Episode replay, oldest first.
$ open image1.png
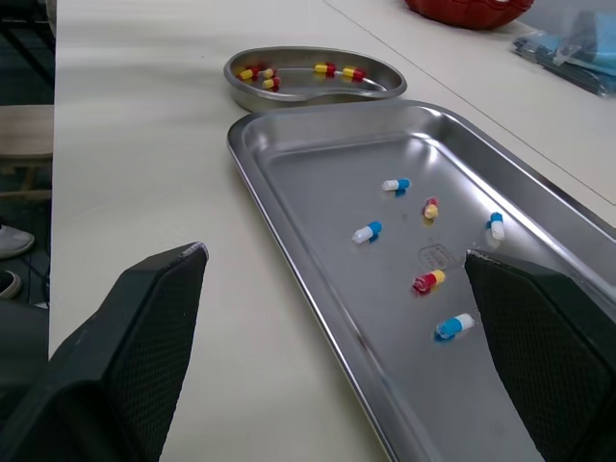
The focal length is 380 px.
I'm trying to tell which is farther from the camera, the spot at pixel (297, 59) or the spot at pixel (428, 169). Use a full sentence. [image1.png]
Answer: Of the spot at pixel (297, 59) and the spot at pixel (428, 169), the more remote from the camera is the spot at pixel (297, 59).
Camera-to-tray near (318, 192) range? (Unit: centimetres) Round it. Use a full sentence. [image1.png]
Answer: The tray near (318, 192) appears at a camera distance of 26 centimeters.
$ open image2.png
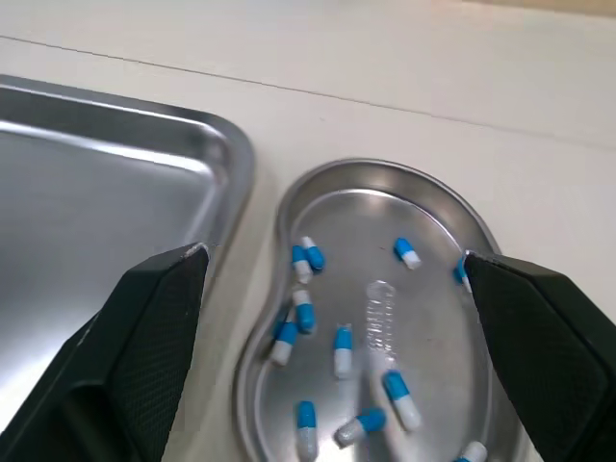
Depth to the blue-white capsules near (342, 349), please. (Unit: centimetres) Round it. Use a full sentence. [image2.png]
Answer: The blue-white capsules near (342, 349) lie at roughly 17 centimeters from the camera.
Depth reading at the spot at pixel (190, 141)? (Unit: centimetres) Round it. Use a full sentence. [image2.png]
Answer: The z-distance from the camera to the spot at pixel (190, 141) is 23 centimeters.
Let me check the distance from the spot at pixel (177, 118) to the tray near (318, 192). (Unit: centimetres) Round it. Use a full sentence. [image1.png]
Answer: The straight-line distance between the spot at pixel (177, 118) and the tray near (318, 192) is 14 centimeters.
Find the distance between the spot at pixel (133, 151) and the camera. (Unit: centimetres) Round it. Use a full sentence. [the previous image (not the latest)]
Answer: From the lens, the spot at pixel (133, 151) is about 27 centimeters away.
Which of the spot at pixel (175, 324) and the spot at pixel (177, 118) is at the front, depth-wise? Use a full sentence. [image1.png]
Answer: Out of the spot at pixel (175, 324) and the spot at pixel (177, 118), closest to the camera is the spot at pixel (175, 324).
